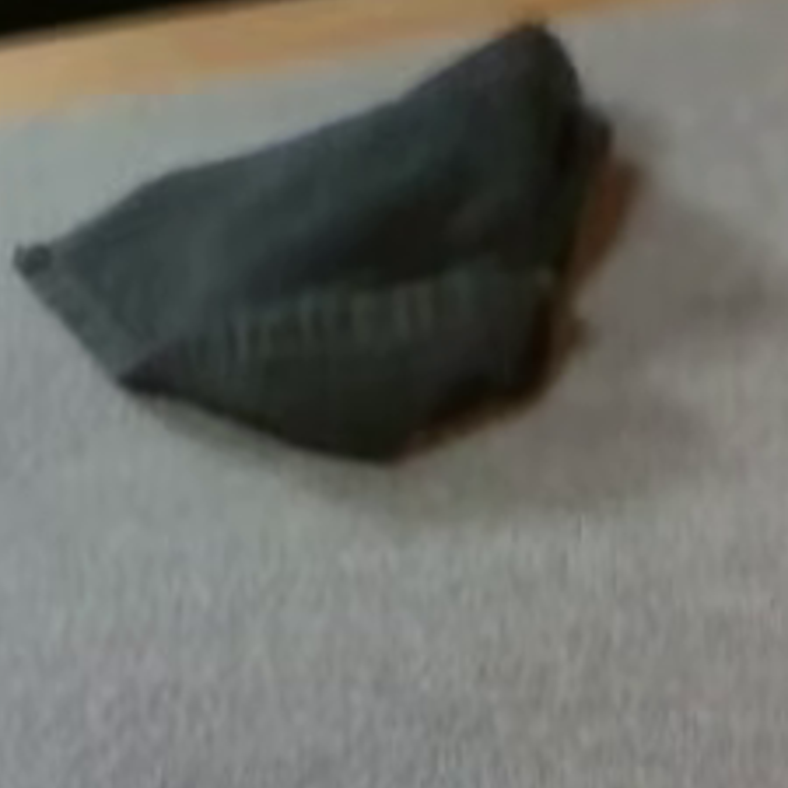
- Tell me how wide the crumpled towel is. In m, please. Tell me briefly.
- Somewhere near 0.147m.
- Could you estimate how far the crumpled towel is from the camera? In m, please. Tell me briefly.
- Roughly 0.601m.
